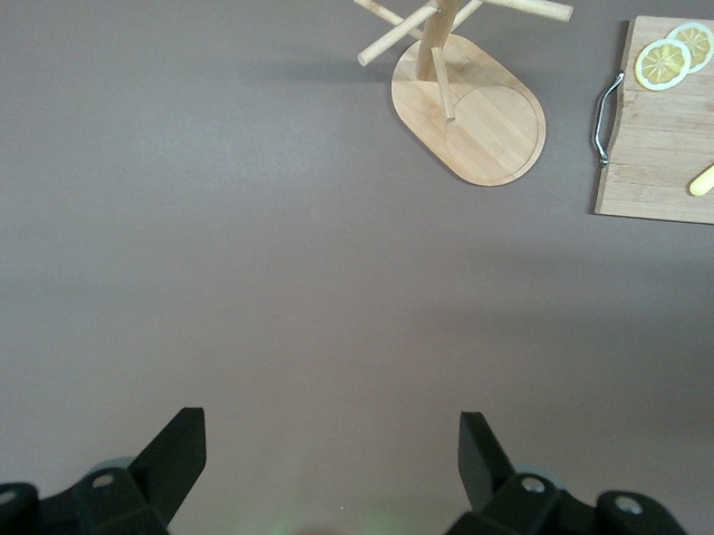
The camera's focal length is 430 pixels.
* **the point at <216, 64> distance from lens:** 22.3 inches
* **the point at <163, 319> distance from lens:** 25.2 inches
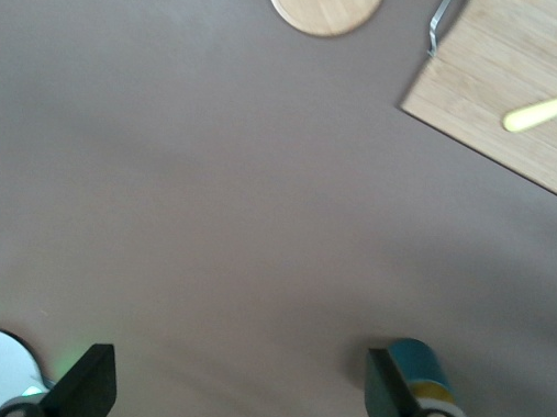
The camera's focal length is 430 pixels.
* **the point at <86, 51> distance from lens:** 20.9 inches
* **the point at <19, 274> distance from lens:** 24.1 inches
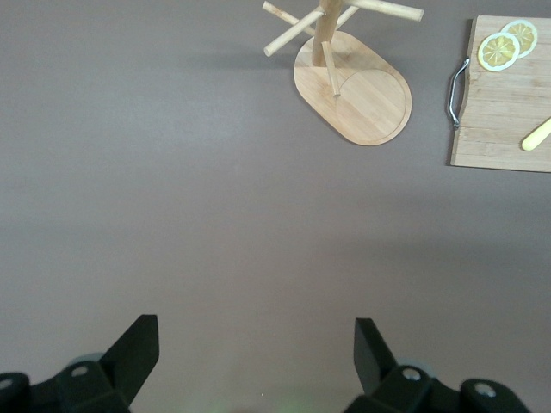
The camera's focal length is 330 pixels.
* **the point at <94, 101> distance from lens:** 23.5 inches
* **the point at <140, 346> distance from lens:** 5.2 inches
